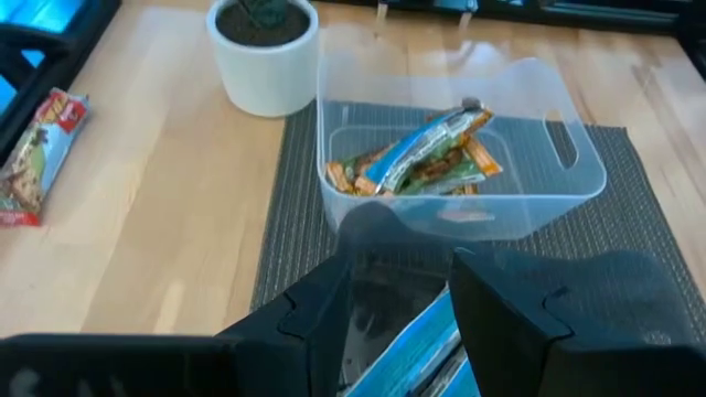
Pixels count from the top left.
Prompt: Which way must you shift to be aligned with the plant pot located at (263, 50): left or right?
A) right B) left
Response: B

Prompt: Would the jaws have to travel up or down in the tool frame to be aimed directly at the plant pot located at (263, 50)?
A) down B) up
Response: B

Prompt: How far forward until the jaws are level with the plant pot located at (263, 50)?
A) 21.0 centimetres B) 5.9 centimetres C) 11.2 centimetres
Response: A

